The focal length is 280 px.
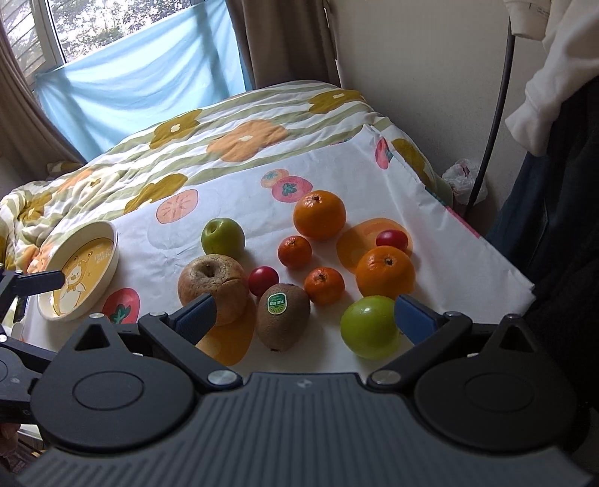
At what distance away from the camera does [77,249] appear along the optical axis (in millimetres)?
391

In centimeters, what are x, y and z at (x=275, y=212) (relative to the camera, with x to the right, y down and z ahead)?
(-3.7, -2.4, 38.0)

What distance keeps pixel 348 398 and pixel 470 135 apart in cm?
91.7

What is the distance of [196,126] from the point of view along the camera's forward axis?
1.103 m

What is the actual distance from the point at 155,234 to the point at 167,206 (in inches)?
2.64

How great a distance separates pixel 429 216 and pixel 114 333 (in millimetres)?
284

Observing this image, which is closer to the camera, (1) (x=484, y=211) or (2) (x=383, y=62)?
(1) (x=484, y=211)

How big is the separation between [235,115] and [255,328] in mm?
1042

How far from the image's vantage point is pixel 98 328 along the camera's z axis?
0.070 metres

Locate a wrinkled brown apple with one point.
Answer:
[212, 287]

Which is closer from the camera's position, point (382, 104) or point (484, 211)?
point (484, 211)

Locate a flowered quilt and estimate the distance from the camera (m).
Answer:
[225, 124], 1.063 m

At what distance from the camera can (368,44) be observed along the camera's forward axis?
101.3cm

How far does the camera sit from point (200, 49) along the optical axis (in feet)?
4.220

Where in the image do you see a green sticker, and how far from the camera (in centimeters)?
(277, 303), 24.2 centimeters

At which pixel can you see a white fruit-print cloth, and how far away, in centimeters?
(232, 195), 42.7 centimeters

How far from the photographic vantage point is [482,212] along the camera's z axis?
79.3cm

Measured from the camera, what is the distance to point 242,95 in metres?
1.199

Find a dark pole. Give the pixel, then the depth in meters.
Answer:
(500, 102), 0.398 meters

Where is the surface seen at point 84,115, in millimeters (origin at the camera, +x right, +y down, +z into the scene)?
(-1348, -708, 1226)

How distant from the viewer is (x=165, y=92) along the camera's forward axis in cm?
136.9

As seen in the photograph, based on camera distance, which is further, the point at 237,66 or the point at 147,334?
the point at 237,66
